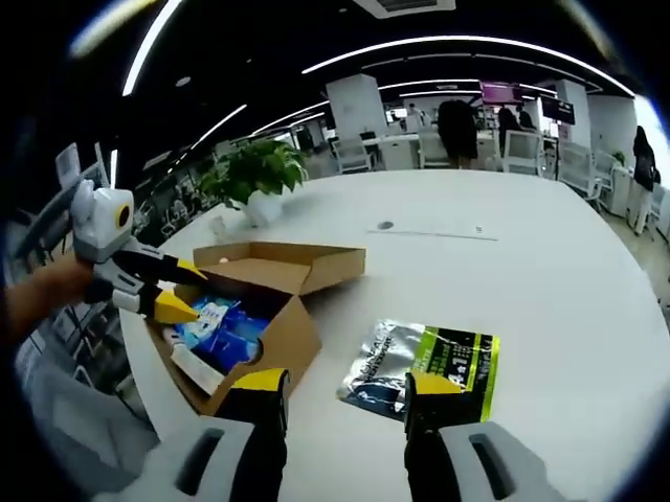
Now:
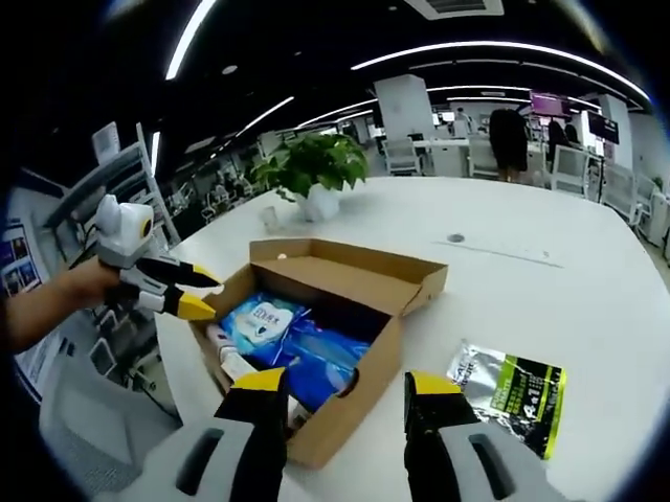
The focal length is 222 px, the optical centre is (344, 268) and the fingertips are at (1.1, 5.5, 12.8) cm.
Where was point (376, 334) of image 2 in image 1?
[278, 311]
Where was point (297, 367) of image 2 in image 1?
[228, 350]
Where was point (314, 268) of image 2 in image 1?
[247, 266]
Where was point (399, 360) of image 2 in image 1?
[318, 338]
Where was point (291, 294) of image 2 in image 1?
[228, 291]
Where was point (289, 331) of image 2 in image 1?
[223, 321]
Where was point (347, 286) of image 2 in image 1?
[269, 277]
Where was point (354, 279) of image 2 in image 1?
[275, 271]
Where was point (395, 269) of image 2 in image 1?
[307, 257]
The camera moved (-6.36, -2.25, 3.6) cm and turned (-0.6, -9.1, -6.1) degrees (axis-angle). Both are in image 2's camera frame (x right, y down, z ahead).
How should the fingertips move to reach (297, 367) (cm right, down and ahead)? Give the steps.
Same point in image 1: (228, 350)
Lens distortion: significant, but it mostly cancels in the depth
Without the rotation = (228, 350) rotated by (0.6, 9.1, 6.1) degrees = (263, 332)
Disparity in y = 332 - 367 = -35 px
Pixels from centre = 332 - 268 = 64 px
Depth = (focal length · move down - pixels from centre · move ahead) / disparity = (222 · (-2.25) - 64 · 3.6) / (-35) = (-499.5 - 230.4) / (-35) = -729.9 / (-35) = 20.9 cm
Right of the camera ≈ -4.8 cm
Down from the camera ≈ 10.2 cm
From the fingertips = (right, down, depth) - fingertips = (-4.8, 10.2, 20.9) - (1.1, 5.5, 12.8) = (-5.9, 4.7, 8.1) cm
Would the fingertips close on that exact spot? no
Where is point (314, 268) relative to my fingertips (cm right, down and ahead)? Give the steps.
Same point in image 1: (247, 266)
Lens distortion: too large to triangulate
Depth ≈ 37.6 cm
Right of the camera = (x - centre x) · depth / focal length = (314 - 344) · 37.6 / 222 = -5.1 cm
Down from the camera = (y - centre y) · depth / focal length = (268 - 268) · 37.6 / 222 = 0.0 cm
From the fingertips = (right, down, depth) - fingertips = (-5.1, 0.0, 37.6) - (1.1, 5.5, 12.8) = (-6.2, -5.5, 24.8) cm
Would the fingertips close on that exact spot? no
